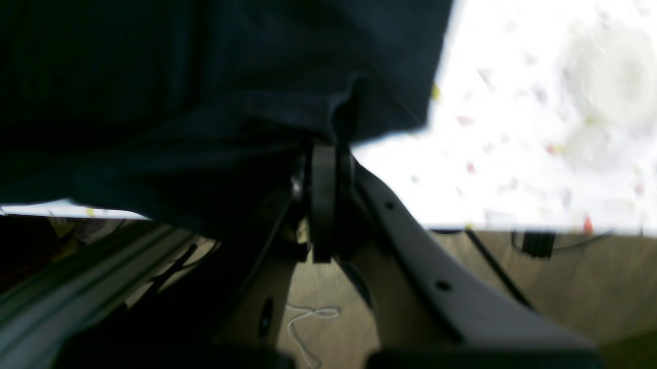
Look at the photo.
The direct distance between the point at (93, 266) and the table at (513, 153) works out to 0.42 m.
The point at (399, 38) lies at roughly 0.18 m from the camera.
In the depth comparison of the point at (114, 294) and the table at (513, 153), the closer one is the table at (513, 153).
